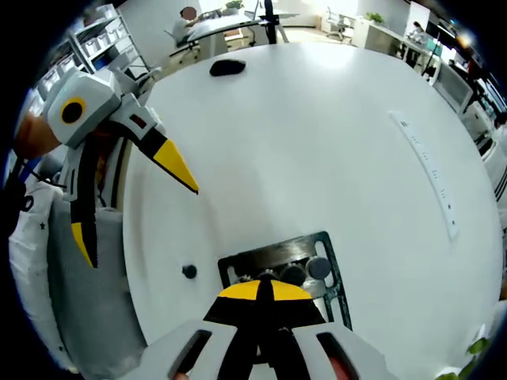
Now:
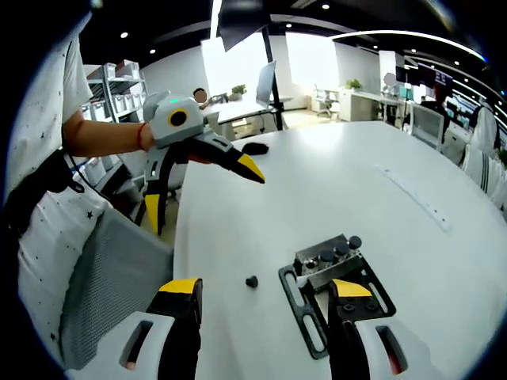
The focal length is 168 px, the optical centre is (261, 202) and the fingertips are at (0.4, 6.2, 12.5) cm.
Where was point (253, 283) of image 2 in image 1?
[190, 274]
